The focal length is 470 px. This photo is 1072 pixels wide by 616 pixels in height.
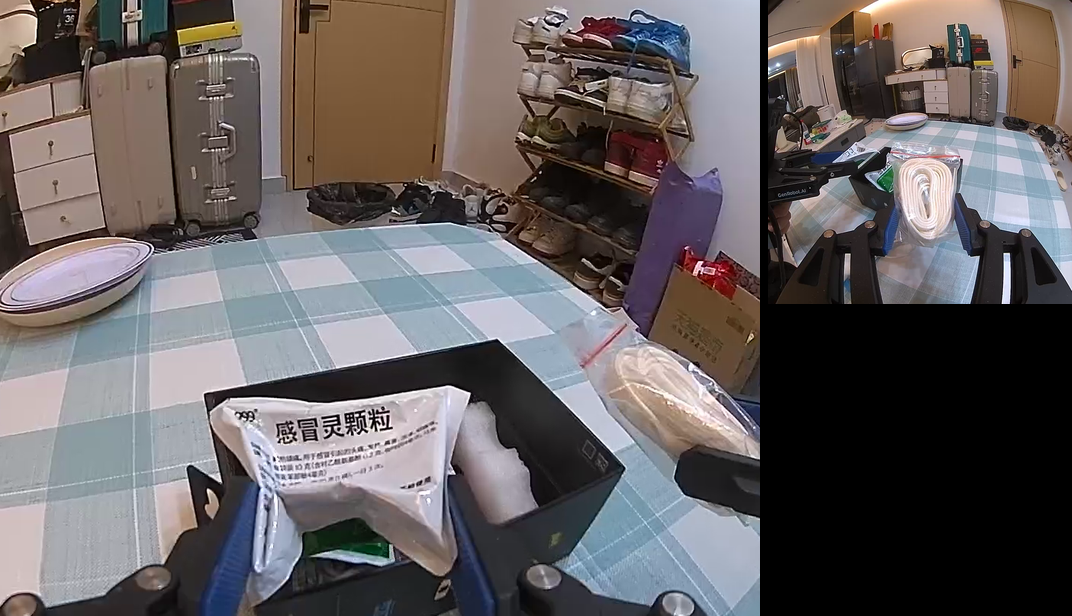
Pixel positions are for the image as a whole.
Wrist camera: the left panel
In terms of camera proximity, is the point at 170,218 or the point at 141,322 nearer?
the point at 141,322

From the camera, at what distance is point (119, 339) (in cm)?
37.8

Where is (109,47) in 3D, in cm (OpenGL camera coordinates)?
(-97.3, 102.1, -134.7)

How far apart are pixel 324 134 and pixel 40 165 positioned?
4.586 ft

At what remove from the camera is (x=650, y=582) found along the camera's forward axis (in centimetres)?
20.7

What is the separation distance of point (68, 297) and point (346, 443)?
14.40 inches

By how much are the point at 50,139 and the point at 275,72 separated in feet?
3.64

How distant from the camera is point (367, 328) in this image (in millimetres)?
426

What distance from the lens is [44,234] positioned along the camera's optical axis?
1510 mm

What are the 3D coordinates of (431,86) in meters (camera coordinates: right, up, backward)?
(0.298, 1.247, -2.406)

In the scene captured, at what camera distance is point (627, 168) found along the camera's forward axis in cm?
132.6

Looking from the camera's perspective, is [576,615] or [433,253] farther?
[433,253]

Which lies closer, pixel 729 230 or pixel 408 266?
pixel 408 266

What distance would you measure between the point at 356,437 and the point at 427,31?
2.62 metres

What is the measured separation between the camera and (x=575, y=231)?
5.877 ft

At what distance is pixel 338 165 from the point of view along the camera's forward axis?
2441 millimetres

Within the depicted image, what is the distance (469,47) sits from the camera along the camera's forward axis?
2.26 metres

